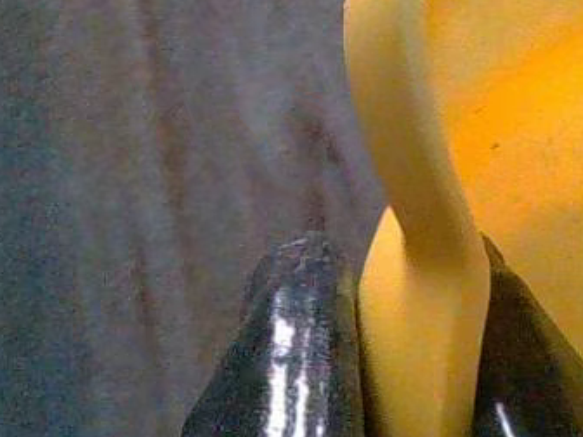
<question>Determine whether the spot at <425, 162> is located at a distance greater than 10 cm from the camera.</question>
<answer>no</answer>
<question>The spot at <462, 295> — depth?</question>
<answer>approx. 6.3 cm</answer>
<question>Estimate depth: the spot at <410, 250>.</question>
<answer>approx. 7.0 cm</answer>
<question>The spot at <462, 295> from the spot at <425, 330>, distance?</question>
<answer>approx. 0.5 cm</answer>
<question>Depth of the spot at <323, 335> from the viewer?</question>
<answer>approx. 6.6 cm</answer>
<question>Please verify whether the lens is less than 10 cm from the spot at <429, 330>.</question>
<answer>yes</answer>
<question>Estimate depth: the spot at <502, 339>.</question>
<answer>approx. 6.4 cm</answer>
